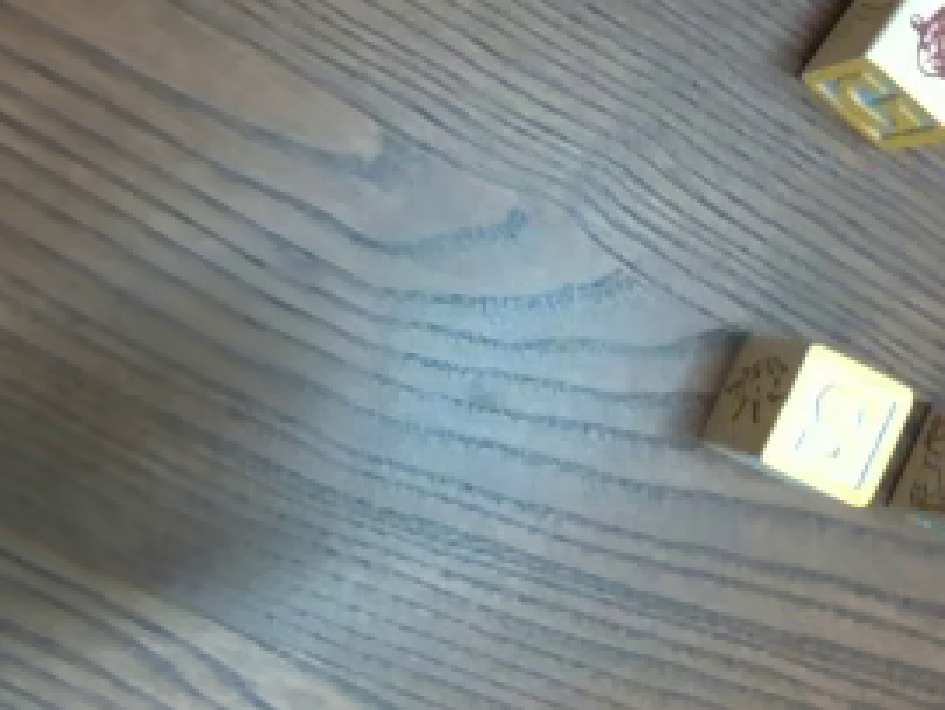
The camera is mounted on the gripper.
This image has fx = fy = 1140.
width (the yellow cube at pixel x=813, y=410) (centimetres): 4.2
